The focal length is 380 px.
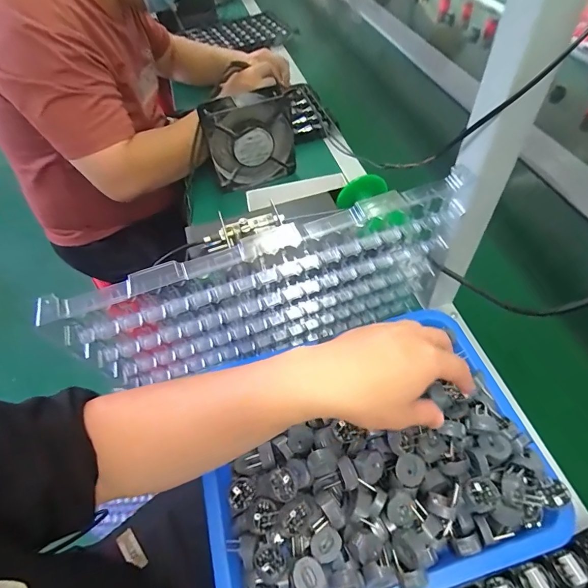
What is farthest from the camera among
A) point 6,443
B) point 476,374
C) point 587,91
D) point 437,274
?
point 587,91

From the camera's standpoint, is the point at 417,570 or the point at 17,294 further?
the point at 17,294

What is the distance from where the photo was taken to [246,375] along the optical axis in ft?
1.013

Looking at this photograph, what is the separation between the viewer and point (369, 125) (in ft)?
5.471

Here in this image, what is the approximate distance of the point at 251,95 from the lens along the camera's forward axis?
627 millimetres

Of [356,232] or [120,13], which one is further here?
[120,13]

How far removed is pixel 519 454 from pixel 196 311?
0.335 meters

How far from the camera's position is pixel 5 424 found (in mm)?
282

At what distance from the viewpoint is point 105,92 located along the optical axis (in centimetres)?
60.2

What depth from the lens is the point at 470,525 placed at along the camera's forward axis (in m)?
0.352

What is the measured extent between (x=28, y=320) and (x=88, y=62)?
1.456m

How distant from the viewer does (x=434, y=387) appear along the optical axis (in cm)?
36.7

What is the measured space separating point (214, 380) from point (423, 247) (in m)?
0.246

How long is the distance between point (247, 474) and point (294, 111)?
757 millimetres

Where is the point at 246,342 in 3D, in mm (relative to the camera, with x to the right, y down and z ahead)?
(-54, 54, 433)

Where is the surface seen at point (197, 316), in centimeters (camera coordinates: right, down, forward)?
(-9.4, 2.2, 37.3)

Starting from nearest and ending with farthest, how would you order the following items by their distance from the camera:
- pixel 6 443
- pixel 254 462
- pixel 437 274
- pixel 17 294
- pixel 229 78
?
pixel 6 443 < pixel 254 462 < pixel 437 274 < pixel 229 78 < pixel 17 294

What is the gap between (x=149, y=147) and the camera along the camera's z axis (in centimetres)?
63.9

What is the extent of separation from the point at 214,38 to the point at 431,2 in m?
0.836

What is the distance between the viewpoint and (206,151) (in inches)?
26.81

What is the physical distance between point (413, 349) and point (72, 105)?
57.7cm

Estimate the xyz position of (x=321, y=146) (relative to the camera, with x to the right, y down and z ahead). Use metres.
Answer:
(0.058, -0.310, 0.806)

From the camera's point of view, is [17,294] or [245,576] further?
[17,294]
